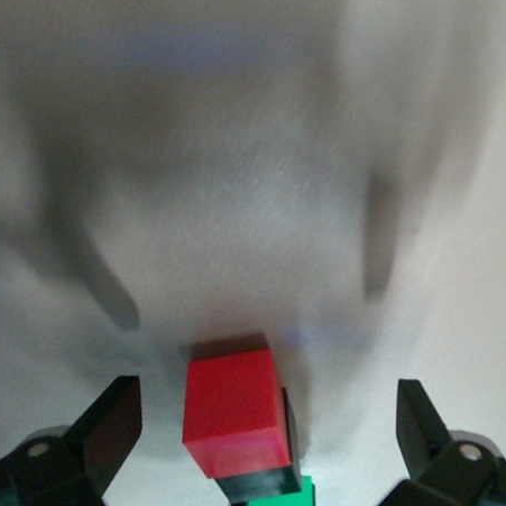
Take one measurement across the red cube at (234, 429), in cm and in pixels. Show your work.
True size ≈ 4.6 cm
Opposite edges: (222, 357), (242, 474)
Size in the image = √((242 − 222)² + (474 − 357)²) = 119 px
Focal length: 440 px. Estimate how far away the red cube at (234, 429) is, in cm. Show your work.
Depth = focal length × true size ÷ size in the image = 440 × 4.6 ÷ 119 = 17.0 cm
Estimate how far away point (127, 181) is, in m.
0.12
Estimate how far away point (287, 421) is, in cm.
18.9
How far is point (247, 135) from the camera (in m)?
0.11
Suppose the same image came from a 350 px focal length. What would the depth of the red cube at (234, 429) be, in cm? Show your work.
Depth = focal length × true size ÷ size in the image = 350 × 4.6 ÷ 119 = 13.5 cm
